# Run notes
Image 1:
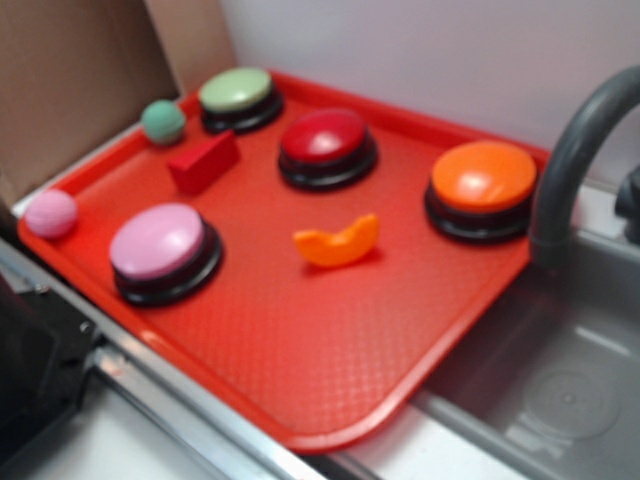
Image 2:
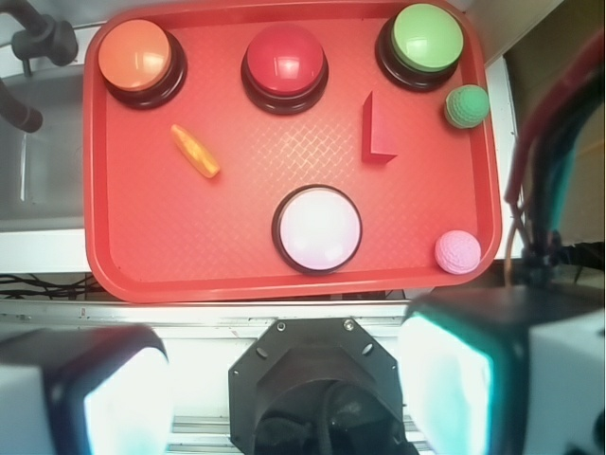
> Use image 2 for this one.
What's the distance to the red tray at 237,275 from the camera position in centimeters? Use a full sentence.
Relative to the camera, the red tray at 237,275 sits at a depth of 31.2 centimetres.
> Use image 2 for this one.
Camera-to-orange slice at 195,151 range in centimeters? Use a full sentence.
Along the camera's viewing axis, the orange slice at 195,151 is 30.2 centimetres out.
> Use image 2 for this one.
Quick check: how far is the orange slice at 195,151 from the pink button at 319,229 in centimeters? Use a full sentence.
The vector from the orange slice at 195,151 to the pink button at 319,229 has a length of 14.2 centimetres.
